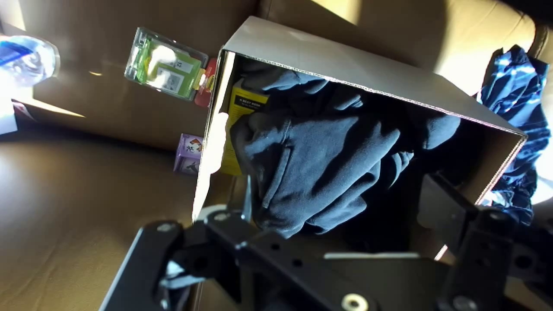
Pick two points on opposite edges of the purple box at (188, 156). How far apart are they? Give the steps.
Physical size ~ 8.2 cm
Edge pixels: (185, 173), (192, 135)
Size in pixels = sqrt((192 - 185)**2 + (173 - 135)**2) = 39 px
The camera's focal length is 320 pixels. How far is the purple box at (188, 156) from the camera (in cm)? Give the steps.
Distance = focal length * physical size / size in pixels = 320 * 8.2 / 39 = 67.3 cm
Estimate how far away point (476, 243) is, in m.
0.09
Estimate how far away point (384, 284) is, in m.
0.09
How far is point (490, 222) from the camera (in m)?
0.11
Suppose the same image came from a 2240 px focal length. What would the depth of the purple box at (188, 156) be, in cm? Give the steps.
Distance = focal length * physical size / size in pixels = 2240 * 8.2 / 39 = 471.0 cm
